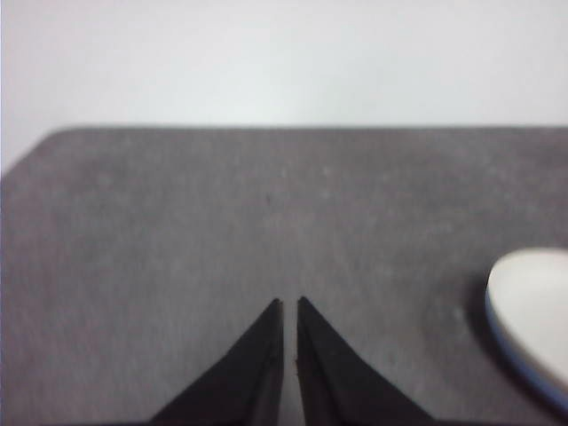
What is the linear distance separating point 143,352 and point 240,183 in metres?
0.281

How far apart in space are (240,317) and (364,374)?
26.3cm

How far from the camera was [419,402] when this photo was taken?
27.3 centimetres

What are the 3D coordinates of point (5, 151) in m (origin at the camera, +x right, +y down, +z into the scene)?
(-0.483, -0.105, 0.685)

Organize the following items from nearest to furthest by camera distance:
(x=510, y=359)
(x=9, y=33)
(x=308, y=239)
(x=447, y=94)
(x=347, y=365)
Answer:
(x=347, y=365)
(x=510, y=359)
(x=308, y=239)
(x=9, y=33)
(x=447, y=94)

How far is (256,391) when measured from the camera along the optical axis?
0.078 m

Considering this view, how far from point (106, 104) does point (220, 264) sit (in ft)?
1.431

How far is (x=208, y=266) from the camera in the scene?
15.14 inches

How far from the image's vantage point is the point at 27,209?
45.4cm

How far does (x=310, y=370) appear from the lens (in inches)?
3.72

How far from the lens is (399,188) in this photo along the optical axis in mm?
546

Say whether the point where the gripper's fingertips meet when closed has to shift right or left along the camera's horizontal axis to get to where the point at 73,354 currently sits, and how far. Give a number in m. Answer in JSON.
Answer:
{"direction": "left", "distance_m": 0.158}

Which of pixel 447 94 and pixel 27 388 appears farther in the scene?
pixel 447 94

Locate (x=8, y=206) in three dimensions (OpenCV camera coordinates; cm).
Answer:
(-31.9, -0.8, 45.8)

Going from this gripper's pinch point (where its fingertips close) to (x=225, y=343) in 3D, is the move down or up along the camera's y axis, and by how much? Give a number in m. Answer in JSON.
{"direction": "down", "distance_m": 0.069}

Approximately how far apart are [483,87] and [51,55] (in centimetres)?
73.6

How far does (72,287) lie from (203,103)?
1.404 ft

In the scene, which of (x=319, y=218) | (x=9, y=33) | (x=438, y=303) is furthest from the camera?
(x=9, y=33)

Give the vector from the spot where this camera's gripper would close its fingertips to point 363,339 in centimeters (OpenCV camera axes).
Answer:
(5.6, 7.0, 19.4)

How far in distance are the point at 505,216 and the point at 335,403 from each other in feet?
1.623

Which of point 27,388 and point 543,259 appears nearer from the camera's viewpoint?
point 27,388

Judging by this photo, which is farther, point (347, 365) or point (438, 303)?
point (438, 303)

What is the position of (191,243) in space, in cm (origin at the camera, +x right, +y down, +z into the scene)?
(-10.2, 3.1, 41.4)

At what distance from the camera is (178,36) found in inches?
24.98

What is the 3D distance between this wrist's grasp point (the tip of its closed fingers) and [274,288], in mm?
242

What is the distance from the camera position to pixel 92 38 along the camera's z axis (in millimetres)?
620

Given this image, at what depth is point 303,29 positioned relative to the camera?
65.3 centimetres
